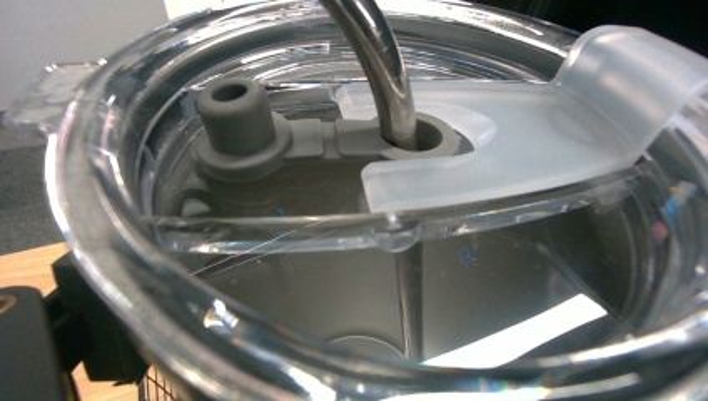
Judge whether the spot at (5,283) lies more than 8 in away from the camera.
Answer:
Yes
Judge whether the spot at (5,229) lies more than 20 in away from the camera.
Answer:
Yes
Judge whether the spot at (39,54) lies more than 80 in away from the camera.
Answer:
No
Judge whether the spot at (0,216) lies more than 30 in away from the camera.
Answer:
Yes
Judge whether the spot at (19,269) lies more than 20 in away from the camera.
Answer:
No
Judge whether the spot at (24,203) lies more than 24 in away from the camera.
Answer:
Yes
